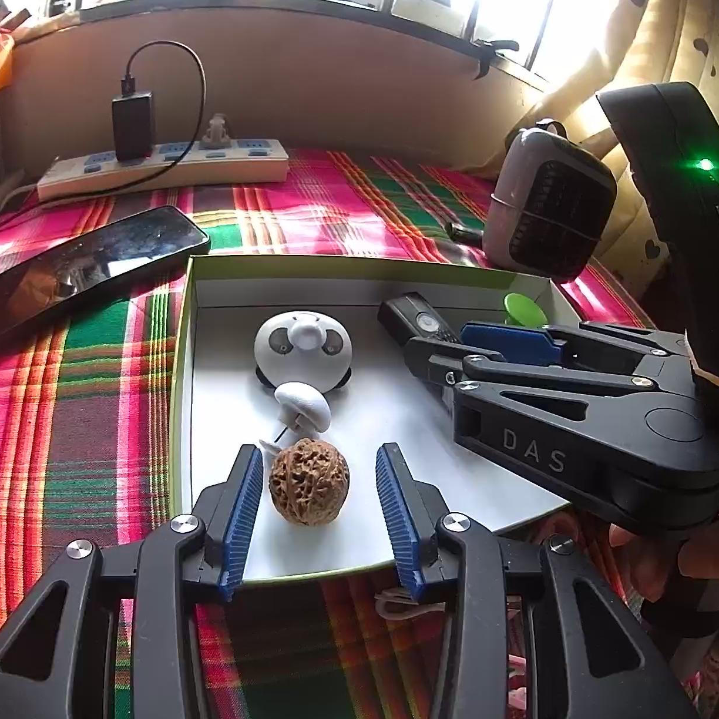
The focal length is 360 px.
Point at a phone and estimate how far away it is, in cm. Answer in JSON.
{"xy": [90, 268], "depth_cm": 18.8}
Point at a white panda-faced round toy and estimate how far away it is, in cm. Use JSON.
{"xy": [299, 345], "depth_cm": 15.9}
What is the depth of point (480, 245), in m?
0.304
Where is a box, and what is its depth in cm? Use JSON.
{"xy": [221, 409], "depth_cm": 15.4}
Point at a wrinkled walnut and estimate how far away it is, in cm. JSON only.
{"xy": [309, 477], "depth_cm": 11.5}
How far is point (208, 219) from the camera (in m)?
0.257
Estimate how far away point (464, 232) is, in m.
0.304
